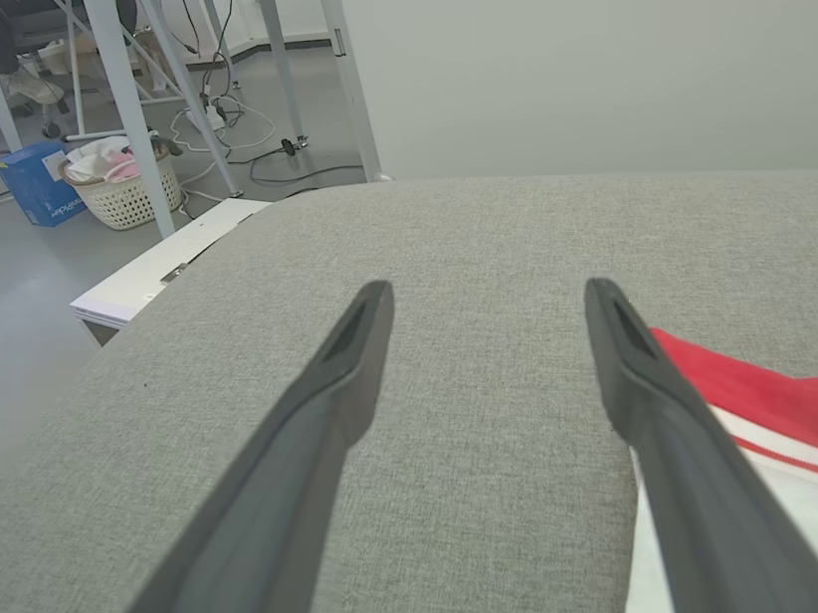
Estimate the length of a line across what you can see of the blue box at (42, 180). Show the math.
True size ≈ 22.3 cm
Endpoints: (24, 147), (64, 219)
Size in the image = sqrt((64 - 24)^2 + (219 - 147)^2) = 82 px
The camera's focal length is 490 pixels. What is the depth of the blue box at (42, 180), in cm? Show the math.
Distance from the camera = focal length * true size / size in the image = 490 * 22.3 / 82 = 133.3 cm
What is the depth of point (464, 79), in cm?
64.2
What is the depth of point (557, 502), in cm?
19.5
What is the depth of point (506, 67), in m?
0.618
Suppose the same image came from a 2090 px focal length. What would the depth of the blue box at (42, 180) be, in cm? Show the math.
Distance from the camera = focal length * true size / size in the image = 2090 * 22.3 / 82 = 568.4 cm
